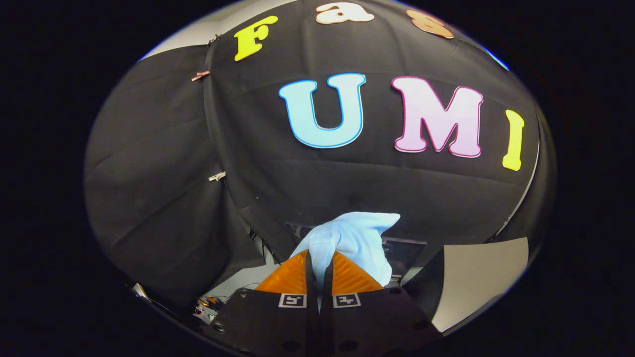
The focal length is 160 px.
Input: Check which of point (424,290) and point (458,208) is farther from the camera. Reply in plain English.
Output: As for point (424,290) and point (458,208), the farther away is point (458,208).
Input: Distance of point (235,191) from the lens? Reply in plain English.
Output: Point (235,191) sits 876 millimetres from the camera.
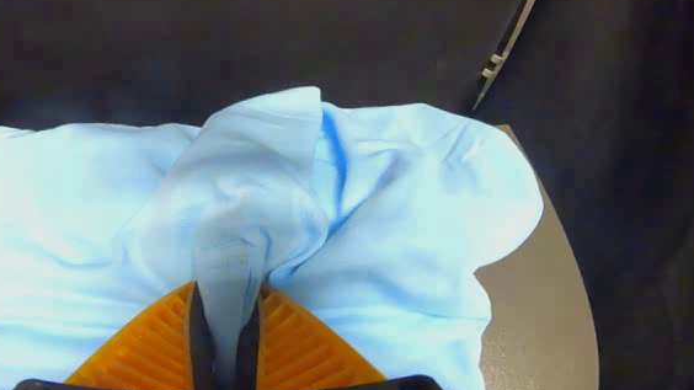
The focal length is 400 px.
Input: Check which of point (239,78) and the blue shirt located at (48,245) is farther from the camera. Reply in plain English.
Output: As for point (239,78) and the blue shirt located at (48,245), the farther away is point (239,78).
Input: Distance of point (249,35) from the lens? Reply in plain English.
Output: Point (249,35) sits 508 millimetres from the camera.
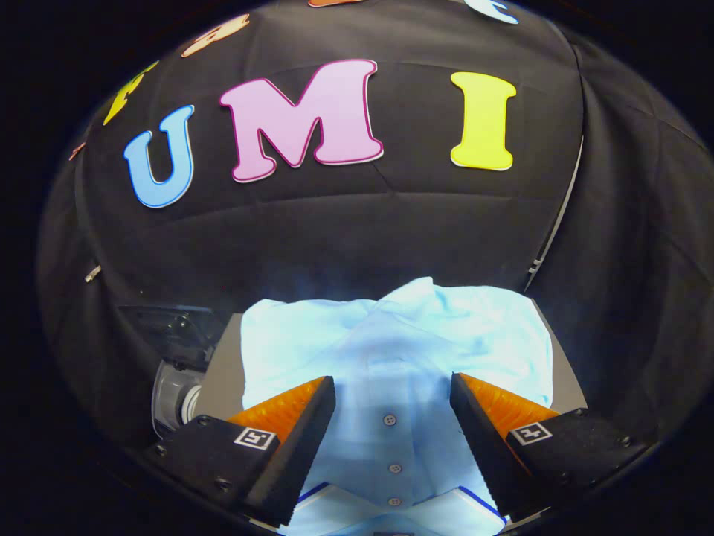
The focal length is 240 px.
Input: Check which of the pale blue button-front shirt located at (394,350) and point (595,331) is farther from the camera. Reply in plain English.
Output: As for the pale blue button-front shirt located at (394,350) and point (595,331), the farther away is point (595,331).
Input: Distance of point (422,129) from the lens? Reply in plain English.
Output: Point (422,129) sits 423 millimetres from the camera.
